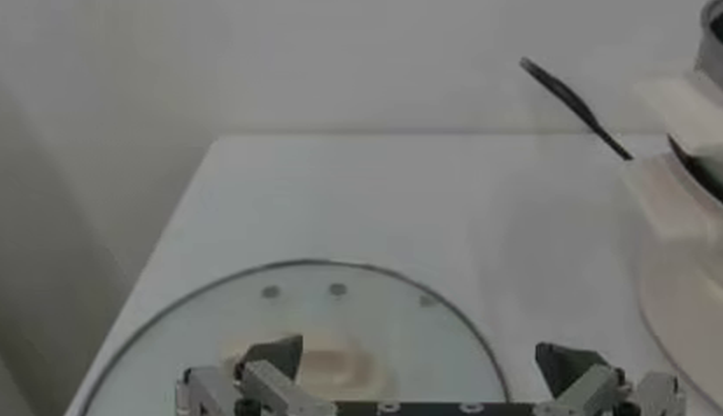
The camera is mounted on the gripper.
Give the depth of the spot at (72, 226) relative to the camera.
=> 77.7 centimetres.
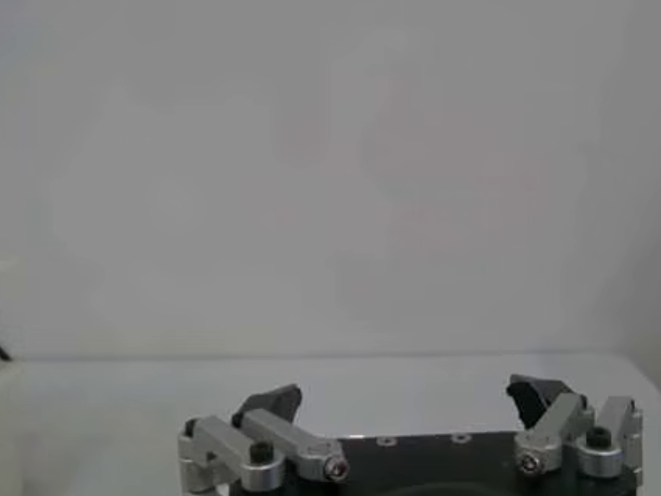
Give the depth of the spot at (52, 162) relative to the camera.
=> 57.5 centimetres.
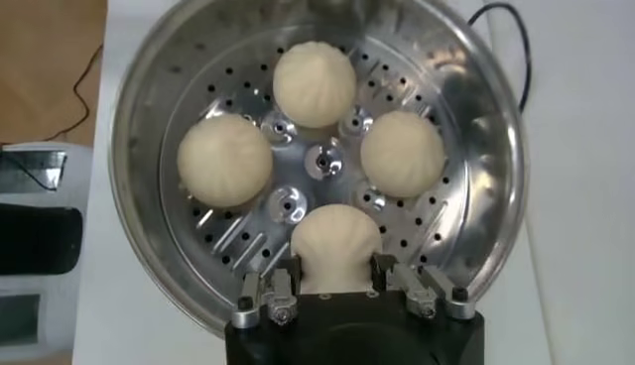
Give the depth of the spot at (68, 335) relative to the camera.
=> 78.8 centimetres.
